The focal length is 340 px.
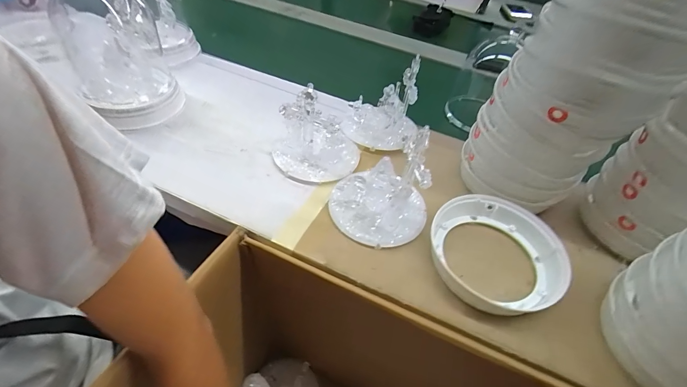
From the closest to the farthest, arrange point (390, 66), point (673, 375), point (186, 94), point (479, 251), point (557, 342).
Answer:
point (673, 375), point (557, 342), point (479, 251), point (186, 94), point (390, 66)

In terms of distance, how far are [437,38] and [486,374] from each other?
0.783 m

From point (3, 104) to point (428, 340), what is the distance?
609mm

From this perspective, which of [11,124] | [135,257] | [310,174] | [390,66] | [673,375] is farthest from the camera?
[390,66]

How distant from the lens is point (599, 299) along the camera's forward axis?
1.311 ft

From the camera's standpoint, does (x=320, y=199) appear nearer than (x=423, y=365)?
Yes

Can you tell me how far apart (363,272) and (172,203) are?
26.7 centimetres

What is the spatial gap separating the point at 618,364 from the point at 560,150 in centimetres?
23.5

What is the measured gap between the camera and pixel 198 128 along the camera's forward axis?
550 mm

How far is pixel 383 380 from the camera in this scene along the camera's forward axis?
62.8 centimetres

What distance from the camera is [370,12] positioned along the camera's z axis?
3.756ft

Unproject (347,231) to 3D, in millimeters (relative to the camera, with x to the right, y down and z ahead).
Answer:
(6, 48, 428)

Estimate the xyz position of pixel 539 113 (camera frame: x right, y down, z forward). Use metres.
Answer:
(0.217, -0.088, 0.377)

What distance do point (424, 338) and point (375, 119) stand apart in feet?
1.280

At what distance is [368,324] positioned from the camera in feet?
2.052

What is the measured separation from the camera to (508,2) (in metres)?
1.189

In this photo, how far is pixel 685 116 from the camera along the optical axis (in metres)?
0.362

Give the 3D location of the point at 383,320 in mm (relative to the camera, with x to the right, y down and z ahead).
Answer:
(73, 228, 613)

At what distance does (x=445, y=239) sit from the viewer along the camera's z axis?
1.468 ft

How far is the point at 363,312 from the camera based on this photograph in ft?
2.037

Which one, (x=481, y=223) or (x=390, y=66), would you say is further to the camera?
(x=390, y=66)

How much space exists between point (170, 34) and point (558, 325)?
79.3 centimetres

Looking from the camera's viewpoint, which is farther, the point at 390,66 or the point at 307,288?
the point at 390,66
